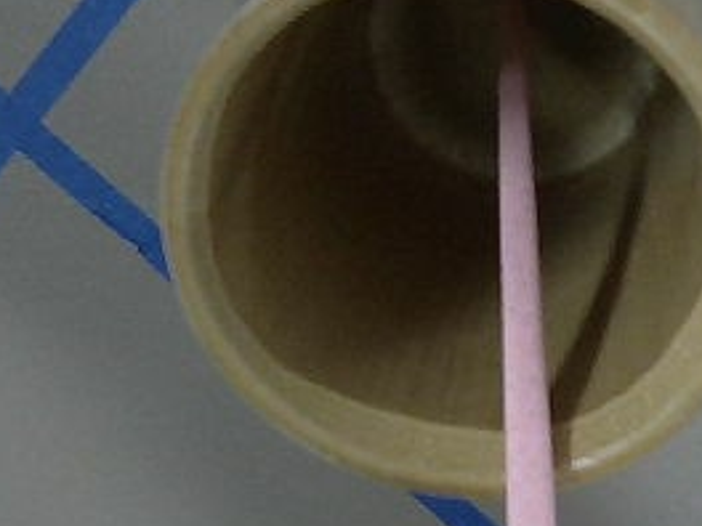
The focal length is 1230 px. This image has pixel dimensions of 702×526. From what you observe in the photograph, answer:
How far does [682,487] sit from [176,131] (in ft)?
0.633

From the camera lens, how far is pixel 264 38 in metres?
0.166

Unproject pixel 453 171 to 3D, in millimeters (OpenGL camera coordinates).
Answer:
(23, 21, -274)

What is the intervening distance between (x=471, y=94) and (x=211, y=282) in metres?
0.114

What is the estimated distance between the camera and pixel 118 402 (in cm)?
33.7

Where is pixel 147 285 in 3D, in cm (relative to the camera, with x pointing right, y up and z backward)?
(-5.2, -0.6, -32.2)

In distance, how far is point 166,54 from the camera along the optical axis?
29.8cm

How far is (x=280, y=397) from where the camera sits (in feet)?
0.614

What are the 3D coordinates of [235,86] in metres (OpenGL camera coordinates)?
(-0.016, 0.025, -0.174)

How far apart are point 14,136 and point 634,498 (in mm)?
183

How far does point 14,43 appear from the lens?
0.305 meters

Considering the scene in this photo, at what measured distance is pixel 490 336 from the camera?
8.54 inches

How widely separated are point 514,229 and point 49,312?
17.2 centimetres

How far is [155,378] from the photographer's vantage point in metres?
0.332

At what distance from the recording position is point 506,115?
0.737 ft

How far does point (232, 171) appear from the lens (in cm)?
18.9

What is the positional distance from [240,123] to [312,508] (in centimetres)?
17.2
